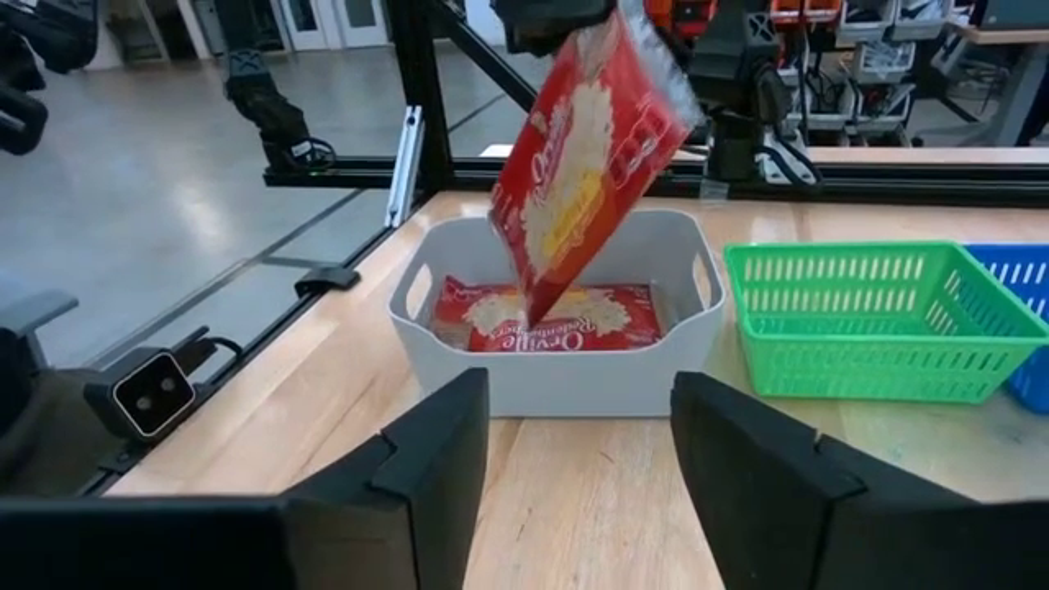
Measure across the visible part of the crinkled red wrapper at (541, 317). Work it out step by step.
Real size ≈ 15.6 cm
Edges: (433, 313), (659, 323)
Apparent size = √((659 - 433)² + (323 - 313)²) = 226 px
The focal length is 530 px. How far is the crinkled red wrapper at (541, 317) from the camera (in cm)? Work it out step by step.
Distance from the camera = focal length · real size / apparent size = 530 · 15.6 / 226 = 36.6 cm
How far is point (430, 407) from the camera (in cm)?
8.4
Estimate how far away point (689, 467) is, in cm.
9.5
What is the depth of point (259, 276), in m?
2.155
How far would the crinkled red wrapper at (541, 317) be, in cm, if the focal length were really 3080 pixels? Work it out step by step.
Distance from the camera = focal length · real size / apparent size = 3080 · 15.6 / 226 = 212.6 cm
